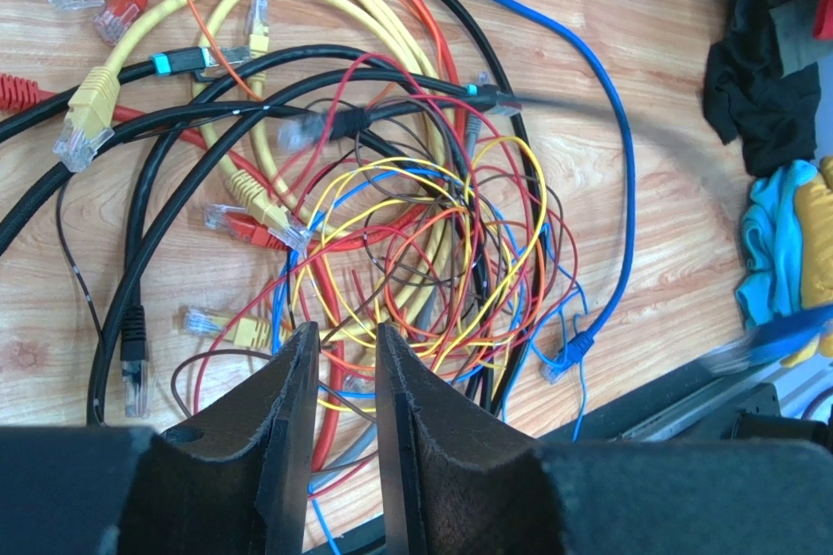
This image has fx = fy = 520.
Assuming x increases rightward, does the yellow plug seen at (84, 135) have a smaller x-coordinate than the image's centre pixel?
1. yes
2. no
1.
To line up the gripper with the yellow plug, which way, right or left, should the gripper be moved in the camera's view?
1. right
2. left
2.
